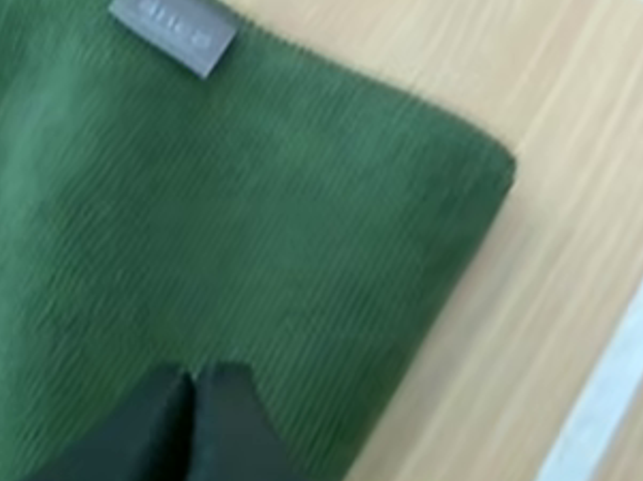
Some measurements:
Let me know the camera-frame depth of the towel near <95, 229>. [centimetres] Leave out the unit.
20.3
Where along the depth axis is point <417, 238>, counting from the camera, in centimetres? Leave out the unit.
20.7
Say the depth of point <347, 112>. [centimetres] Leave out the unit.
21.7
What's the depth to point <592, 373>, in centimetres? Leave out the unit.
19.9
